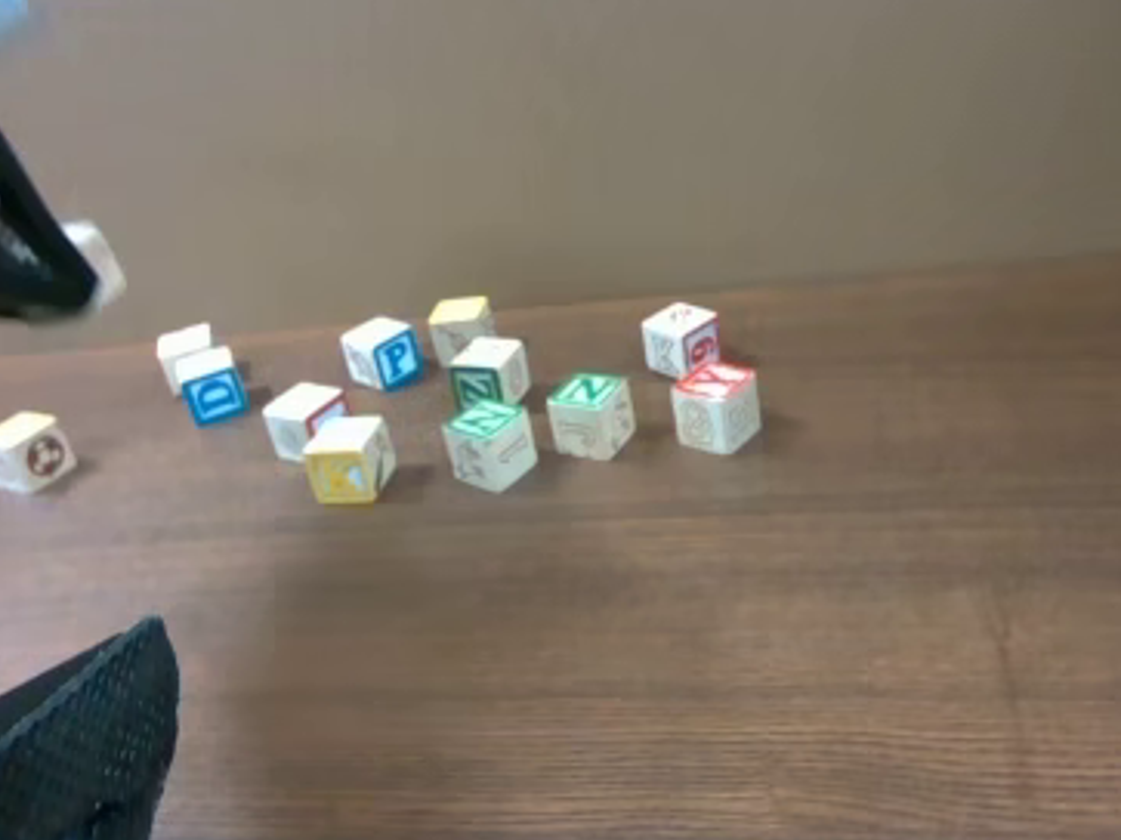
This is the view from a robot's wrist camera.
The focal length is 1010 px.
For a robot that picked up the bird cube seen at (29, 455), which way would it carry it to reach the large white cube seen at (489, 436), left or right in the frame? right
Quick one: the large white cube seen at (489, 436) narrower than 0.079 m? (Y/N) Y
